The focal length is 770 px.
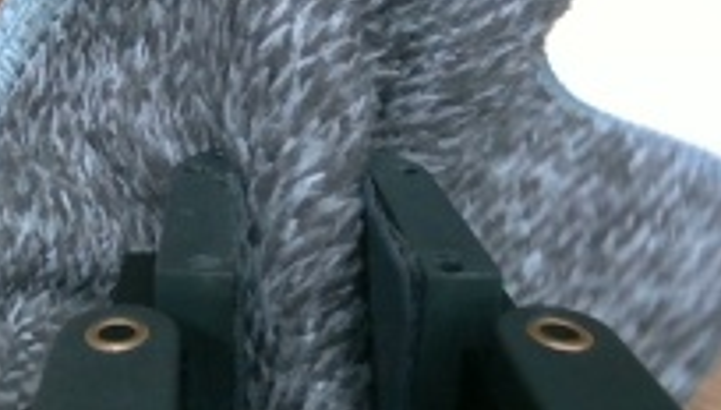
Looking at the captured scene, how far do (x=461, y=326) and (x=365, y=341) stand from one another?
1.7 cm

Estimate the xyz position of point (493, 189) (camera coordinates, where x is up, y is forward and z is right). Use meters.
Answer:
(0.003, 0.142, 0.023)

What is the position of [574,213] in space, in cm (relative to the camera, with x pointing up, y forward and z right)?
(-0.1, 14.8, 3.8)

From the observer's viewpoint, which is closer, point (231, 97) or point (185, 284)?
point (185, 284)

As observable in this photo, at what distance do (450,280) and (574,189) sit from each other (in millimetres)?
75

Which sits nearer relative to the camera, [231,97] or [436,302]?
[436,302]

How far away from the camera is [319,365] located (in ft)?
0.31

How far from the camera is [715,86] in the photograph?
0.919 ft

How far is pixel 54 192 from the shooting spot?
4.23 inches

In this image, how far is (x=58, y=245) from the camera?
10.6 centimetres

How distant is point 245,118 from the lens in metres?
0.10

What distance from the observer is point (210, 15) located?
0.11 metres

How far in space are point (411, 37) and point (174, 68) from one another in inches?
1.42

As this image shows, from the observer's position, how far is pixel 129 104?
112 millimetres

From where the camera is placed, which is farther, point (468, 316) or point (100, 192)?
point (100, 192)

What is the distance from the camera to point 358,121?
0.10 metres

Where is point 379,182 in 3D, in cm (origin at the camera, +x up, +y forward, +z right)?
(0.3, 9.9, 0.2)

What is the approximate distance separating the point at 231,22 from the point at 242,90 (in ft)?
0.04

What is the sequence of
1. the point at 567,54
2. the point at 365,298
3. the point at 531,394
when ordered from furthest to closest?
the point at 567,54
the point at 365,298
the point at 531,394

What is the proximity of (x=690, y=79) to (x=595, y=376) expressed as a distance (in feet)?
0.77

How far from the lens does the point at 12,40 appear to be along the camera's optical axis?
3.99 inches

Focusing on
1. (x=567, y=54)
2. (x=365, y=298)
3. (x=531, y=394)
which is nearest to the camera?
(x=531, y=394)

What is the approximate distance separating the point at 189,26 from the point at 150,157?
0.02 meters
